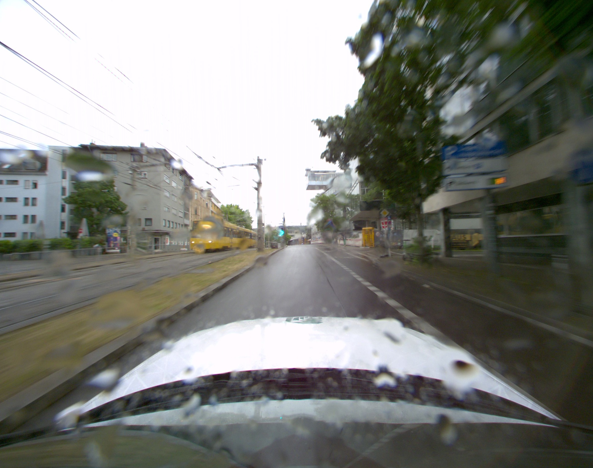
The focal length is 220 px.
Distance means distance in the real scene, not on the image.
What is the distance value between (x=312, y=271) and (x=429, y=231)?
17.3m

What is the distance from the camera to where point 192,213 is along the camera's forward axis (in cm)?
5673

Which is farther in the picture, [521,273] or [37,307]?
[521,273]

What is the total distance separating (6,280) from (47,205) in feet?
129

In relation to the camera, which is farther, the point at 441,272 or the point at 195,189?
the point at 195,189

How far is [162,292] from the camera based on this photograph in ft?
18.4

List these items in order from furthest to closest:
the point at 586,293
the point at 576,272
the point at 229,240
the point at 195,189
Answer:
the point at 195,189 > the point at 229,240 > the point at 576,272 > the point at 586,293

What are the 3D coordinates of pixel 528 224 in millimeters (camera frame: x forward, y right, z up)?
(11265, 11984, 476)

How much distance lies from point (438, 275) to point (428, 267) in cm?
197

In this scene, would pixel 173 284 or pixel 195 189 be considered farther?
pixel 195 189

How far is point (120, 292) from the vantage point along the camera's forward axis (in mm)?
5658

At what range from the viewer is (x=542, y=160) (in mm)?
6186

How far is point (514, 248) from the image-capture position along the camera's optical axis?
38.6 ft

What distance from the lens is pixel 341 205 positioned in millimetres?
49171

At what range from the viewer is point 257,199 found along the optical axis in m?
17.9

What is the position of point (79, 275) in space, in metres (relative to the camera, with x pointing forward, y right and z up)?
(9.54, -9.07, -1.70)

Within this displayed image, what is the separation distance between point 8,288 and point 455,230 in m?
27.7

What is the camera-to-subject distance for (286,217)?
4574cm

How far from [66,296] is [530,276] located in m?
12.9

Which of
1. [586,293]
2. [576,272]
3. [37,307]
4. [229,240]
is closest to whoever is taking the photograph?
[586,293]

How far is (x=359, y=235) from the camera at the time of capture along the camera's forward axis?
92.1ft

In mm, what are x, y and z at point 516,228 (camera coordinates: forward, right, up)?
(12026, 12093, 312)

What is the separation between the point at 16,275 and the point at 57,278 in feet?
8.02
